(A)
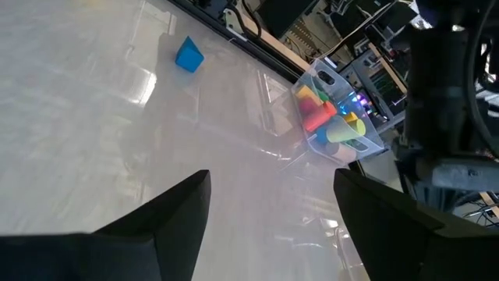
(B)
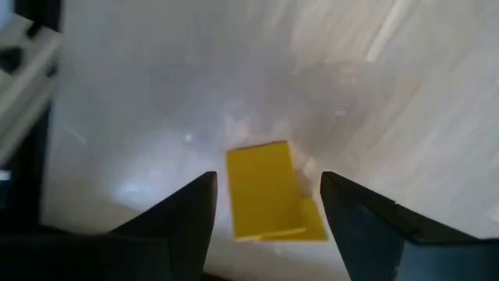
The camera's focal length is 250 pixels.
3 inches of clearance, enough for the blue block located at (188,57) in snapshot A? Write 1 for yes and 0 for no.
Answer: 1
